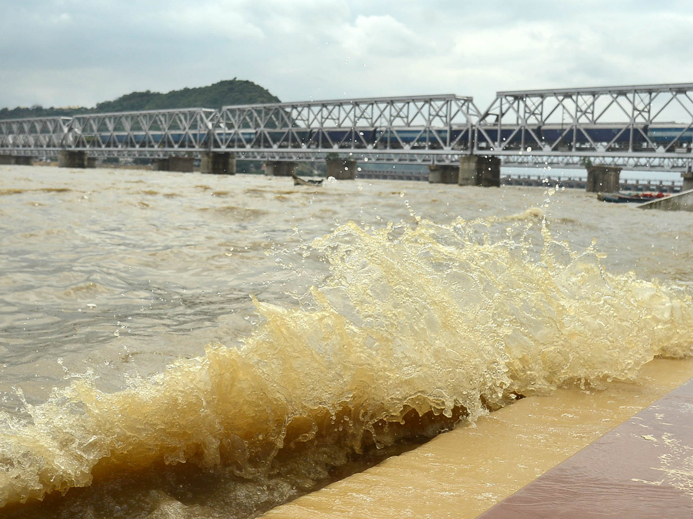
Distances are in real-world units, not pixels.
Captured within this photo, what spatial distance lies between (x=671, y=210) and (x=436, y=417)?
34.5 metres

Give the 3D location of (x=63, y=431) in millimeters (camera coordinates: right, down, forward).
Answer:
(-1129, 687, 2658)

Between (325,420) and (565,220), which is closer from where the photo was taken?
(325,420)

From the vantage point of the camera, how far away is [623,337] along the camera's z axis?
4379 millimetres

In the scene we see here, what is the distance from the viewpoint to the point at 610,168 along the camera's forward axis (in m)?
67.8

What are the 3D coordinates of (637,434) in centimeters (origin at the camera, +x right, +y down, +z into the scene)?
(113, 68, 258)

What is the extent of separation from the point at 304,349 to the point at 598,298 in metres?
2.50

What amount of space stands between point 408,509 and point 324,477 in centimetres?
77

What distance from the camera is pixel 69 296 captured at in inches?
254

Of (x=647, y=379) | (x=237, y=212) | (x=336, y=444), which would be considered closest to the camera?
(x=336, y=444)

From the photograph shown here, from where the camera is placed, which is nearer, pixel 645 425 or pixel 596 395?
pixel 645 425

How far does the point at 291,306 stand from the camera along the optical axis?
6355 millimetres

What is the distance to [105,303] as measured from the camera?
6270 millimetres

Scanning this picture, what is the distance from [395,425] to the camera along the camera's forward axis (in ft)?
11.1

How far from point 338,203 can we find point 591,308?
20533 mm

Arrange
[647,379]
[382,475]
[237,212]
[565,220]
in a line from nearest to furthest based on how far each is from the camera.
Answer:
[382,475]
[647,379]
[237,212]
[565,220]

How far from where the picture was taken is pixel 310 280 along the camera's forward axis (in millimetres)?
7883

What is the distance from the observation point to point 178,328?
537 cm

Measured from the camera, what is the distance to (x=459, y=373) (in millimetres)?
3514

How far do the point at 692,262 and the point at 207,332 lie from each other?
9.68m

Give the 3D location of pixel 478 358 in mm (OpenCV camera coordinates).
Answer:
(723, 546, 3656)

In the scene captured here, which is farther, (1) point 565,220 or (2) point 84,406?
(1) point 565,220

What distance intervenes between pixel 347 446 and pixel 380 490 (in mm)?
827
